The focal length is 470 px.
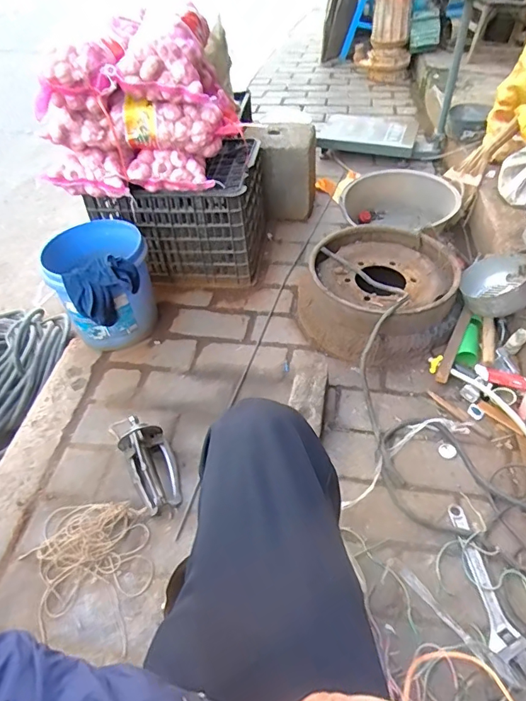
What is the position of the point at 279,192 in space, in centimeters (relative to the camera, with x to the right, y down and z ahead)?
(5.9, -56.8, 169.3)

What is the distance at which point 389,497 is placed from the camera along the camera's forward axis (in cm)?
97.1

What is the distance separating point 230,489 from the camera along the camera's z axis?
49.4 centimetres

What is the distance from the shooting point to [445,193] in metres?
1.866

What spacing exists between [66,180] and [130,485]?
84.5cm

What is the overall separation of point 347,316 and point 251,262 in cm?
40.0

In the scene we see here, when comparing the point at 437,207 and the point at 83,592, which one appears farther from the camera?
the point at 437,207

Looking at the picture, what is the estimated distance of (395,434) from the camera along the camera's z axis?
3.559 feet

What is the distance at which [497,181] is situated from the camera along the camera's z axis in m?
1.567

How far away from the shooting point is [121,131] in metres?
1.232

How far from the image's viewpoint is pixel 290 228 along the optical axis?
1741mm

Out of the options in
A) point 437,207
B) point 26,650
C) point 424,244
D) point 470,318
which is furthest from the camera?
point 437,207

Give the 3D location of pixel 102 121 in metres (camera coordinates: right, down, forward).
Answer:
(-0.418, -0.596, 1.226)

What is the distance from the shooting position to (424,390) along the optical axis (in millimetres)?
1182

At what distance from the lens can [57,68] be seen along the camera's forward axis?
1.092 meters

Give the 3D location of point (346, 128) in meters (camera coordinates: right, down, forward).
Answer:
(0.386, -1.033, 2.185)

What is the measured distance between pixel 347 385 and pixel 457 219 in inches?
33.06

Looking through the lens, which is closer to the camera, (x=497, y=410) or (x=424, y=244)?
(x=497, y=410)

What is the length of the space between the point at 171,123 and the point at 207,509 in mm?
1049

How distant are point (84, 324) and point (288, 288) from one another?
2.026 ft

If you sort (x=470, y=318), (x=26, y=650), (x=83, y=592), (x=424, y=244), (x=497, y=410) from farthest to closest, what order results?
1. (x=424, y=244)
2. (x=470, y=318)
3. (x=497, y=410)
4. (x=83, y=592)
5. (x=26, y=650)

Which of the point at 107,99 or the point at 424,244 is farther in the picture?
the point at 424,244

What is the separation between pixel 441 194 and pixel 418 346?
936 millimetres
